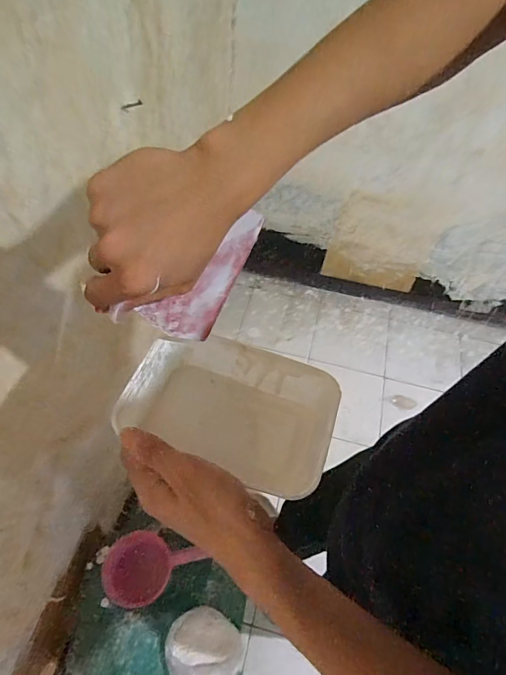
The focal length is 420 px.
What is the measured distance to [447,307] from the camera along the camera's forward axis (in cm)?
184.6

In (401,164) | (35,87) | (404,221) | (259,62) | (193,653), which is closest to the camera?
(35,87)

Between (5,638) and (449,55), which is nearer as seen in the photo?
(449,55)

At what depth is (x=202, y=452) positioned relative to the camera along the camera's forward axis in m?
0.364

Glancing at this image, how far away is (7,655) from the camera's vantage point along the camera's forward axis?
75.7cm

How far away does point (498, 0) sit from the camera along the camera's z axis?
26.7 cm

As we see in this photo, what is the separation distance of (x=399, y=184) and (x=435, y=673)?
1459mm

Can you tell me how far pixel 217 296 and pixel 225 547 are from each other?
19.8 centimetres

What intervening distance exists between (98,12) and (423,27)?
53.3 cm

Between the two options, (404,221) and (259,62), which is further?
(404,221)

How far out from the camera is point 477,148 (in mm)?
1305

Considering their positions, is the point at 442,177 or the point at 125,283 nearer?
the point at 125,283

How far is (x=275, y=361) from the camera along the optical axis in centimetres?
38.2

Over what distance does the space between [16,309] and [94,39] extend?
0.401 m

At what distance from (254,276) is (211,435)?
63.80 inches

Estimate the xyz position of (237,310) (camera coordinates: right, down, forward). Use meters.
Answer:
(-0.069, -0.118, 1.837)

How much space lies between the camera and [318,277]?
6.295 feet

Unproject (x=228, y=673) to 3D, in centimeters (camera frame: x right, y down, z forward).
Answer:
(-5.0, 68.9, 85.4)

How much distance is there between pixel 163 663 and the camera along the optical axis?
880 millimetres

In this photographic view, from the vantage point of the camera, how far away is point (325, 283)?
6.337ft

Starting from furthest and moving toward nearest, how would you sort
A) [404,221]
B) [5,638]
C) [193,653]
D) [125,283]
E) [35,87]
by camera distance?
[404,221] → [193,653] → [5,638] → [35,87] → [125,283]

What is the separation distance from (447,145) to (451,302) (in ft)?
2.372

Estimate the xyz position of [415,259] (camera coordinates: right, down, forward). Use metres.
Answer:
(0.656, -0.316, 1.703)
